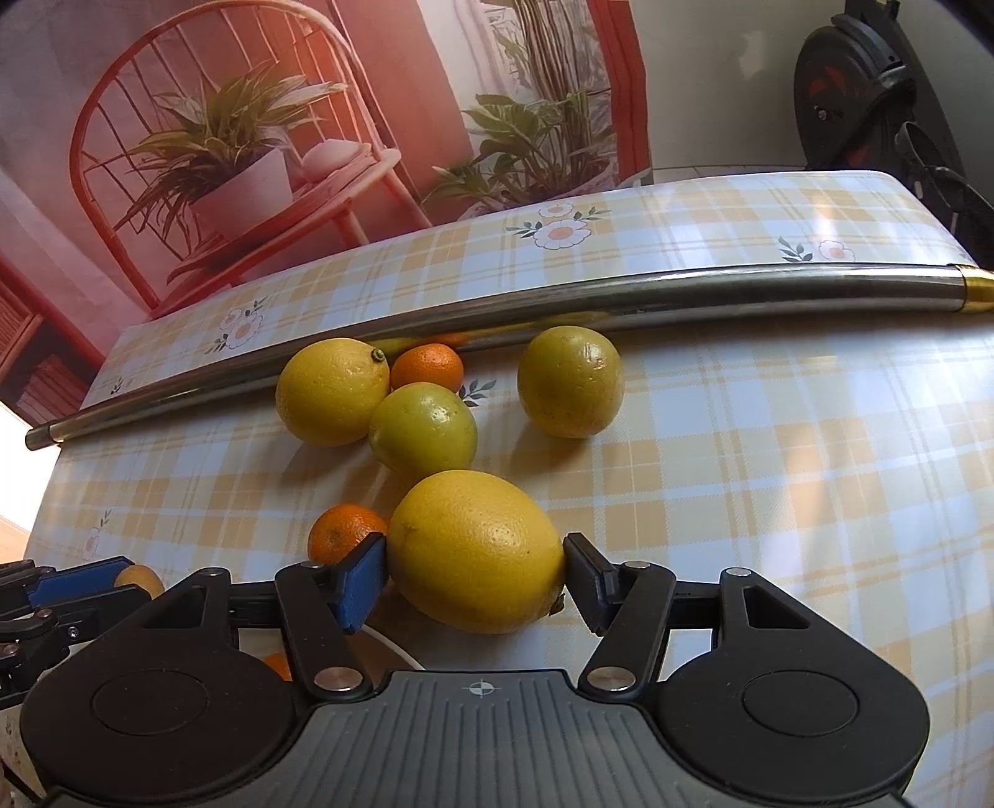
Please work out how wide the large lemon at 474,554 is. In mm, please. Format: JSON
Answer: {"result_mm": 52}
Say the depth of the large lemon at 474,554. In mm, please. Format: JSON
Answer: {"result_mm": 119}
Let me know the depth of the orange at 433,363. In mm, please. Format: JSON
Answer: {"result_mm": 216}
